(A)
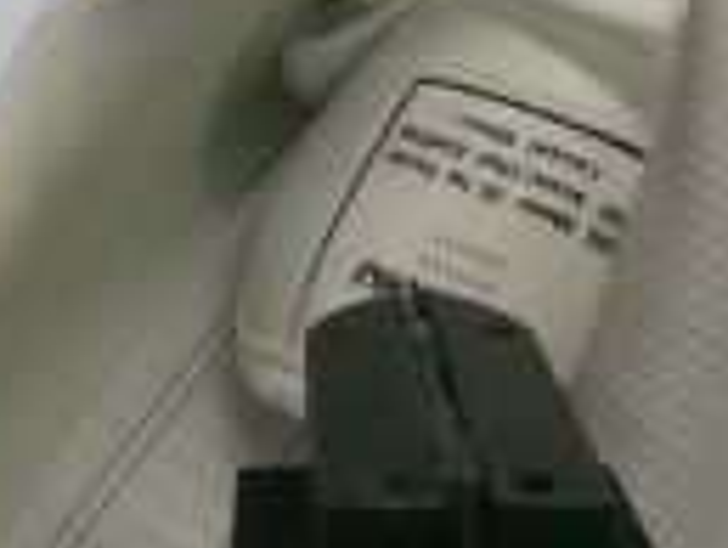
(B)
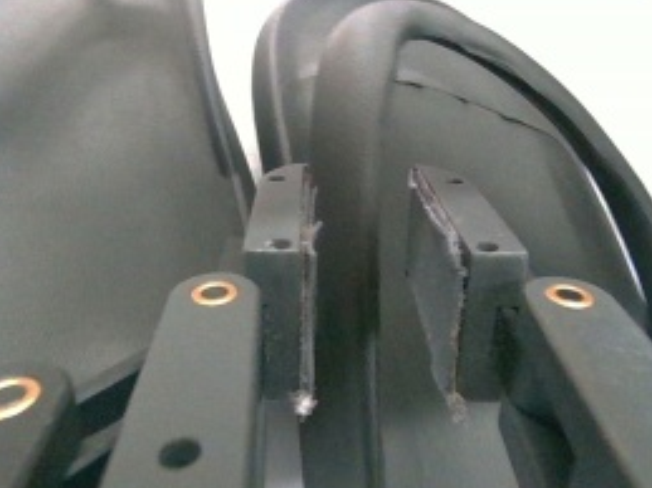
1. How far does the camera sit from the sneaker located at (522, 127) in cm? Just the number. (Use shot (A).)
15.3
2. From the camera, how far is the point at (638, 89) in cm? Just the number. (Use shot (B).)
27.9
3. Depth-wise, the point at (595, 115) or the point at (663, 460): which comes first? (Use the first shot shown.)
point at (663, 460)
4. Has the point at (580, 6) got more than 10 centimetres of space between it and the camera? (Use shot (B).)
yes
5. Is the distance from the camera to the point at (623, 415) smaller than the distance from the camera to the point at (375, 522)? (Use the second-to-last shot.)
no
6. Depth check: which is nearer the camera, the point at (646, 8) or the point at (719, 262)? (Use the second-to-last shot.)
point at (719, 262)
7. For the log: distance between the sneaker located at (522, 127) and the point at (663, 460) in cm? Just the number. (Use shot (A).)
5.6
